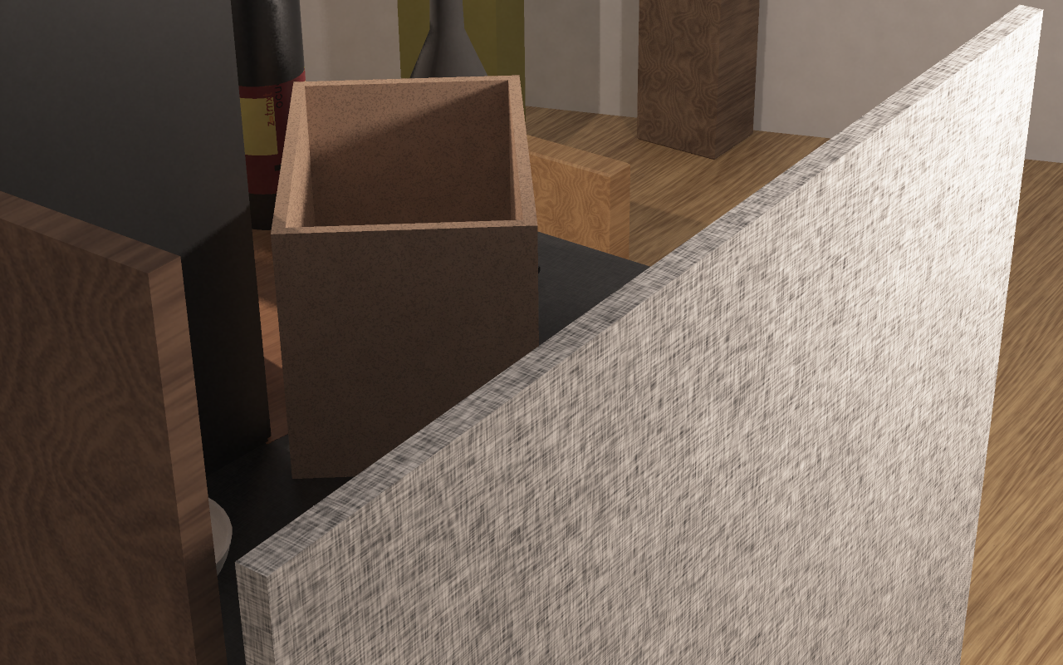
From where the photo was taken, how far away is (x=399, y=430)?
1518mm

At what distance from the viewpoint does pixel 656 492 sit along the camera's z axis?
46.75 inches

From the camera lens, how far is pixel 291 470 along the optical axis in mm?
1532

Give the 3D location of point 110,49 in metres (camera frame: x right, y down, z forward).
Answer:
(-0.293, -0.197, 1.326)

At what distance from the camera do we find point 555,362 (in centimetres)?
104.4

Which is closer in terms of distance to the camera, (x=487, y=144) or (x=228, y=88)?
(x=228, y=88)

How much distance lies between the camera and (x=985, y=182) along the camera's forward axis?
1.516 metres

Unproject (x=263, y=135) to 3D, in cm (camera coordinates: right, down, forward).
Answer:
(-26.3, -19.3, 187.5)

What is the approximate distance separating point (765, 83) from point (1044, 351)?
3.309 ft

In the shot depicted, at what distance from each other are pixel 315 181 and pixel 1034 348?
1.834m

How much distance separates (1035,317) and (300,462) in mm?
2082

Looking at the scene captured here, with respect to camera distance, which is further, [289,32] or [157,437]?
[289,32]

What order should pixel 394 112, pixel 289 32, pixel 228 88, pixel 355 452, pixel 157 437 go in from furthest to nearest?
1. pixel 289 32
2. pixel 394 112
3. pixel 355 452
4. pixel 228 88
5. pixel 157 437

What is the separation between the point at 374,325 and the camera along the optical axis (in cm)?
147.0

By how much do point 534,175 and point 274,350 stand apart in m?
1.632

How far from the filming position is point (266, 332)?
1745 millimetres

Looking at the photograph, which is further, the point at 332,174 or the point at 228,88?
the point at 332,174

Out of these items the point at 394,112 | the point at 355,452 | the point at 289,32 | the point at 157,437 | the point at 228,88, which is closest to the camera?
the point at 157,437

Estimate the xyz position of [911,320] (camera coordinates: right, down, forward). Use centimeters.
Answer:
(29.2, -0.9, 146.8)

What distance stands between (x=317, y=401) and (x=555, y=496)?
0.458 metres

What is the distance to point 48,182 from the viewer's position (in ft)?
4.334

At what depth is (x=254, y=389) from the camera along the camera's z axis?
1552 millimetres

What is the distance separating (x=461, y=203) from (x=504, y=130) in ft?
0.267
